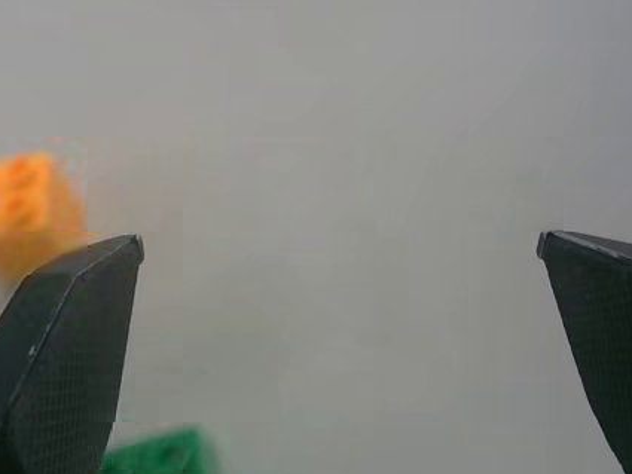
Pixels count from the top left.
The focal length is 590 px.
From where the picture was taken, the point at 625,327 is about 8.0 cm away.
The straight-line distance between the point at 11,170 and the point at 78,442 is 14.3 cm.
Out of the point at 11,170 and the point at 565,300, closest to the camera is the point at 565,300.
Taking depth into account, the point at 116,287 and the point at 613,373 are 7.1 cm apart.
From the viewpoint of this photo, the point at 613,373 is 8.2 cm away.
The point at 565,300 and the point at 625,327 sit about 1.5 cm from each other.
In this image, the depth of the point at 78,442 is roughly 6.9 cm.
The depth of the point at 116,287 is 8.6 cm.
